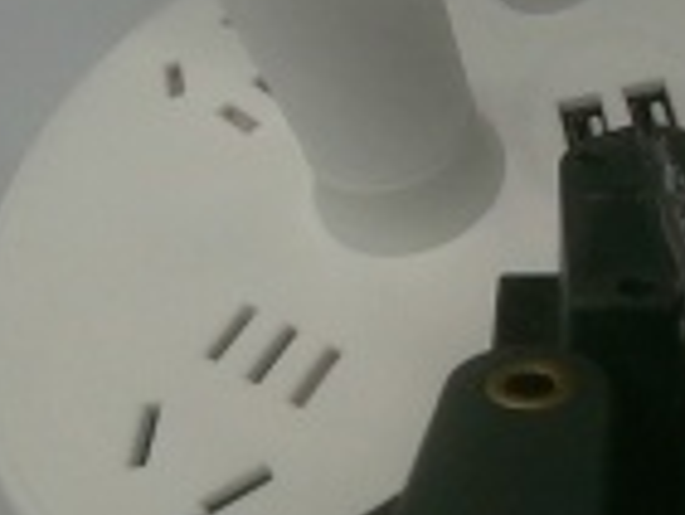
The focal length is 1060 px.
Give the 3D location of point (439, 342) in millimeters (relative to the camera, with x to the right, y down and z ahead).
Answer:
(11, 9, 118)

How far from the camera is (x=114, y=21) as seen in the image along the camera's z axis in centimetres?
21.7

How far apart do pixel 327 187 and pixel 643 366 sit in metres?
0.057

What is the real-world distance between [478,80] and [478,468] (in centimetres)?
8.3

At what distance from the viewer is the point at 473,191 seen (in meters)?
0.124

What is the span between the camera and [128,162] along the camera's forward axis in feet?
0.488

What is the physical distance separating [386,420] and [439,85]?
36 millimetres

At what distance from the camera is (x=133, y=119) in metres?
0.153

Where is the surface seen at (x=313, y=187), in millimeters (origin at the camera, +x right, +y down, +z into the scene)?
(-3, -9, 131)

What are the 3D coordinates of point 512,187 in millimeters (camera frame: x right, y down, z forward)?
(21, -9, 127)

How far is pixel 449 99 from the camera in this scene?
0.377ft

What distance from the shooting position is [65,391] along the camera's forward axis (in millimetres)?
131

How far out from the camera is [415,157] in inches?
4.62

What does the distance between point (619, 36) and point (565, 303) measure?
7.0cm

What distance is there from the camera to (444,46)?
0.111 metres

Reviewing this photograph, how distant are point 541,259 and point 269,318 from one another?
0.032 m

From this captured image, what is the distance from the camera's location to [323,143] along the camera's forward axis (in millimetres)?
118

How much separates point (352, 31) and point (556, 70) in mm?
43
